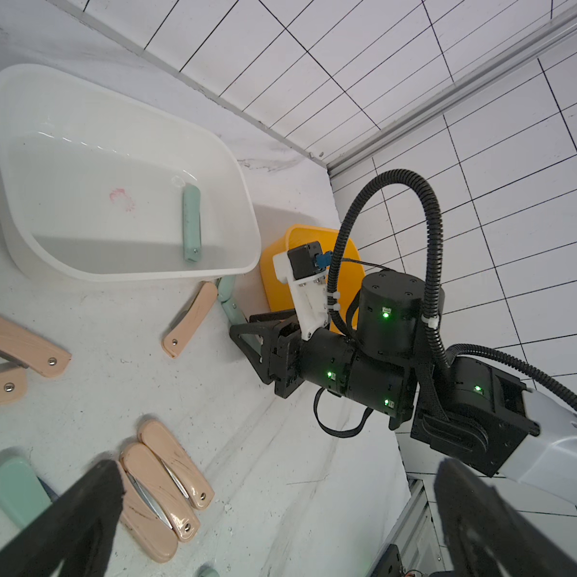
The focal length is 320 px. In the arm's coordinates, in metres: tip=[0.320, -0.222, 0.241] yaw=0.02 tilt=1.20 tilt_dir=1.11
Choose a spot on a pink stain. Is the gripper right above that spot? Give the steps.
Pink stain: at (121, 201)
Spot straight below the gripper: (25, 477)
Error right in the picture ≈ 0.012 m
Error up in the picture ≈ 0.234 m
Picture right, in the arm's axes = (cos(yaw), sin(yaw)) = (cos(0.02), sin(0.02)) = (1.000, 0.020)
Picture up, in the arm's axes = (-sin(yaw), cos(yaw)) = (-0.020, 1.000)
Move = error right × picture right + error up × picture up = 0.012 × (1.000, 0.020) + 0.234 × (-0.020, 1.000) = (0.007, 0.234) m
Goal = tip + move = (0.320, -0.222) + (0.007, 0.234) = (0.327, 0.012) m
Length of the move = √(0.007² + 0.234²) = 0.234 m
Lined up (within 0.02 m)? 0.234 ≥ 0.02, so no
